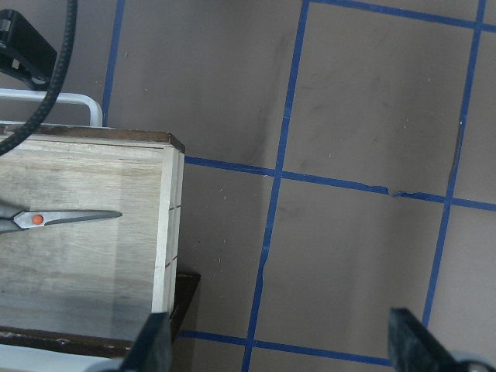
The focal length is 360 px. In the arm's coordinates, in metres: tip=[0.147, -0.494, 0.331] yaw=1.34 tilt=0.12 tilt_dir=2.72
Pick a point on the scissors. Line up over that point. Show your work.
Scissors: pixel (14, 218)
Where the gripper would land: (255, 232)
Offset right in the picture ≈ -0.249 m
Offset up in the picture ≈ 0.032 m
Picture right, in the arm's axes = (cos(yaw), sin(yaw)) = (cos(1.34), sin(1.34)) = (0.229, 0.973)
Picture up, in the arm's axes = (-sin(yaw), cos(yaw)) = (-0.973, 0.229)
Move = offset right × picture right + offset up × picture up = -0.249 × (0.229, 0.973) + 0.032 × (-0.973, 0.229) = (-0.088, -0.235) m
Target = tip + move = (0.147, -0.494) + (-0.088, -0.235) = (0.059, -0.729) m
Distance to move = √((-0.088)² + (-0.235)²) = 0.251 m
Already lined up (within 0.02 m)? 0.251 ≥ 0.02, so no
